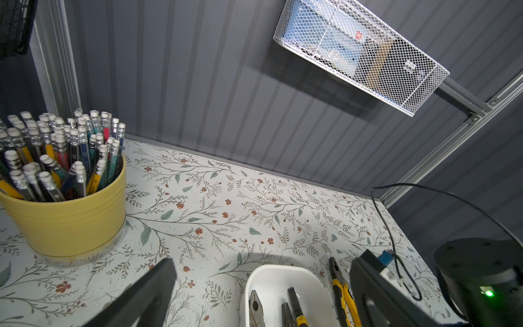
> How far must the arm move sideways so the gripper is aligned with the yellow pencil cup located at (x=71, y=230)? Tell me briefly.
23 centimetres left.
> How far ahead along the tool axis is the yellow pencil cup located at (x=71, y=230) from the TCP? Tell me briefly.
10 centimetres along the approach axis.
